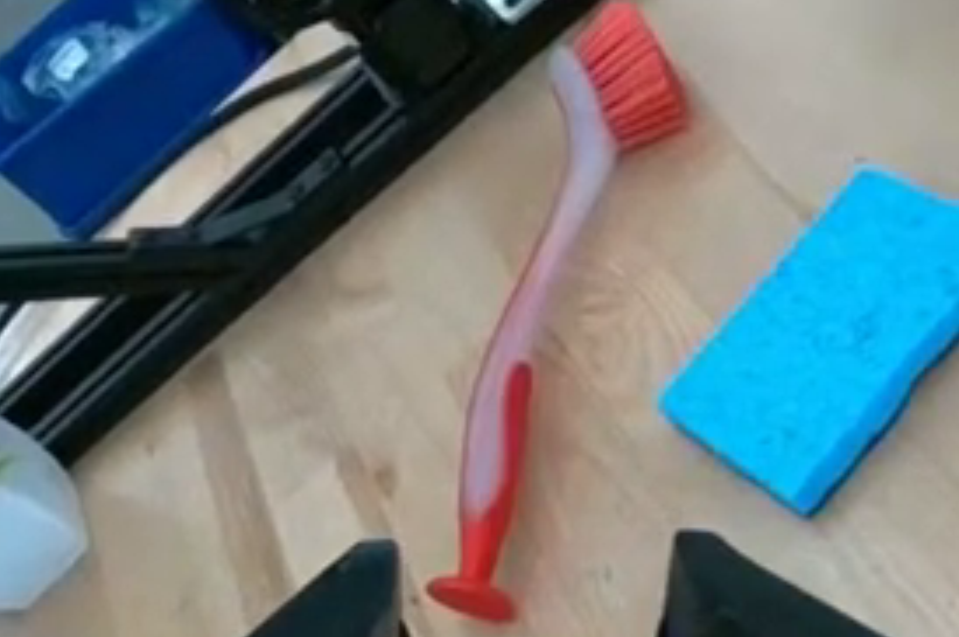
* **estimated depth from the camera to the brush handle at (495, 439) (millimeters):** 391
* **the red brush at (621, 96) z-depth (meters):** 0.44
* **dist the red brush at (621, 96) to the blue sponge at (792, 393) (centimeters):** 16
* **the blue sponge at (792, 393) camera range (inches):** 13
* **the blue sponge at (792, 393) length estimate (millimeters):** 102
